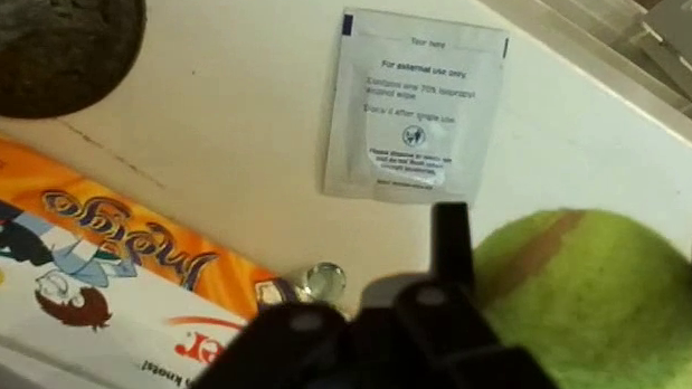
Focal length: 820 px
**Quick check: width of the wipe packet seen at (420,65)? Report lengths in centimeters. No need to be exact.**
About 6 cm, judging by the image.

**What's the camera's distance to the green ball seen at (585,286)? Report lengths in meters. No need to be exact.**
Its depth is about 0.15 m.

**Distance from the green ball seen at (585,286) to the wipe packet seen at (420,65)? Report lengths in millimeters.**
That's roughly 177 mm.

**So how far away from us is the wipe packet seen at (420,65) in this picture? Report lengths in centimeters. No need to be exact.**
Somewhere near 32 cm.

